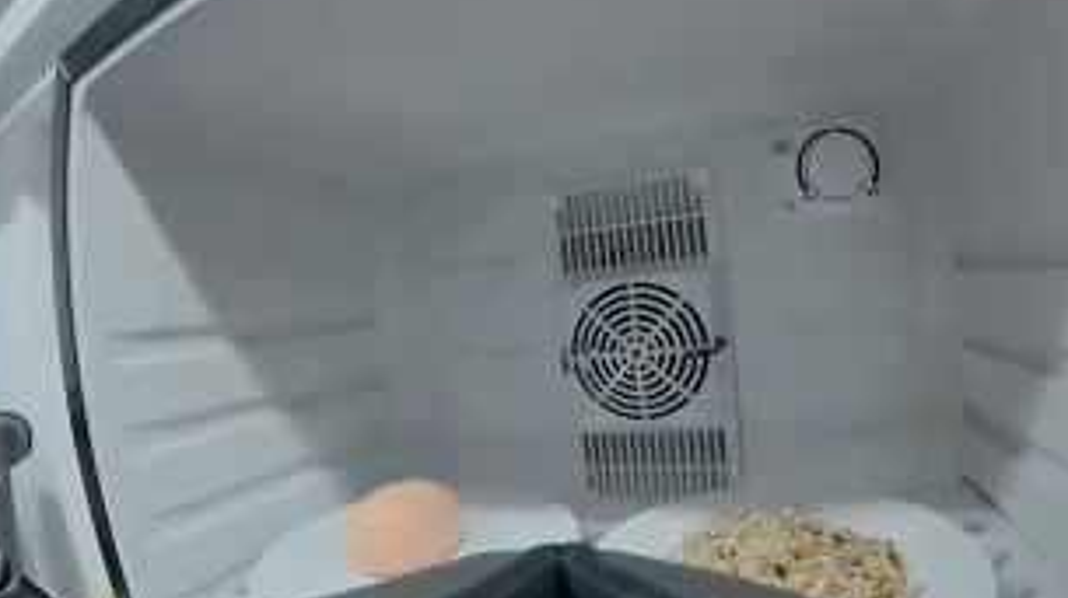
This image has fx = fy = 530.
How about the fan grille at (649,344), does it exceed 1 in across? Yes
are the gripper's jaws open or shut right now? shut, tips touching
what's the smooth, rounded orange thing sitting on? a white plate
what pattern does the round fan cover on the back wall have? it has rings inside rings, crossed by spokes coming out from the middle.
